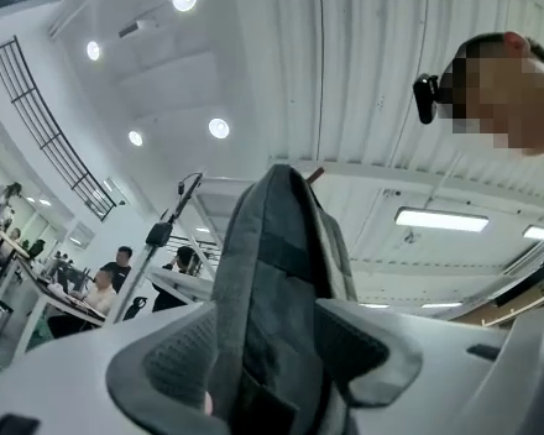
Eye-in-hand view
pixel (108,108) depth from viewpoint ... 1.58 m
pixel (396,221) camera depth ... 1.52 m
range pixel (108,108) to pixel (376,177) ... 3.00 m
